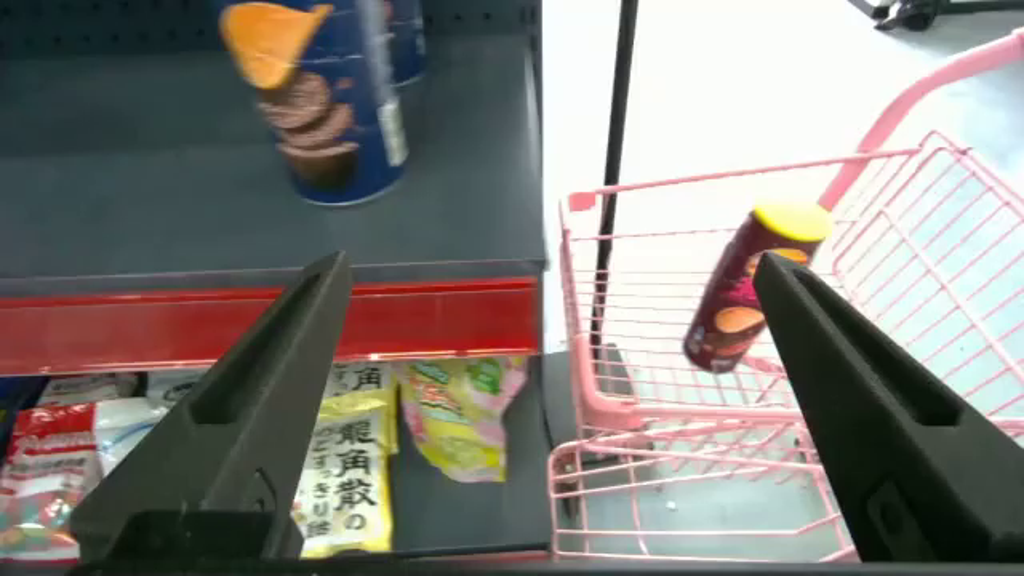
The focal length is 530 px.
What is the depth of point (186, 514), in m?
0.06
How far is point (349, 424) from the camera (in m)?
0.56
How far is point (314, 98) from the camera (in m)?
0.23
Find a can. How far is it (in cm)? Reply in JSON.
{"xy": [788, 237], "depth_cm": 40.2}
